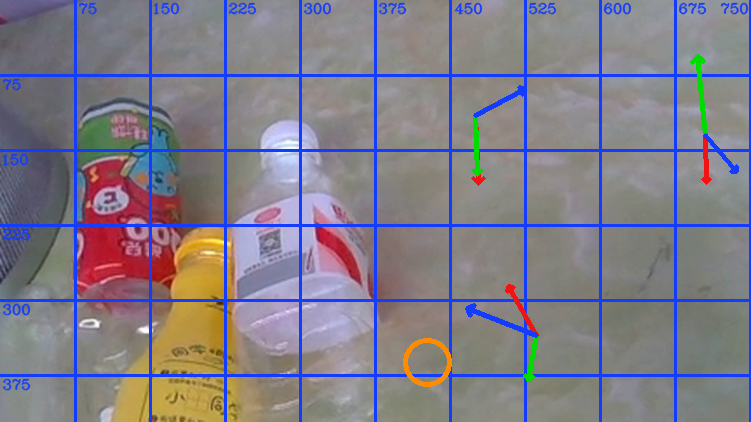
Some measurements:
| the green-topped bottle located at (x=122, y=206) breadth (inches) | 2 |
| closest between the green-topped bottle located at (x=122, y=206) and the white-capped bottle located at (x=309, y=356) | white-capped bottle |
